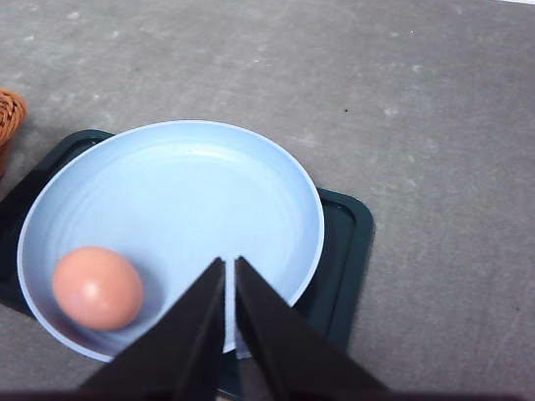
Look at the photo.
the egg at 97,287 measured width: 5.4 cm
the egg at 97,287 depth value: 24.7 cm
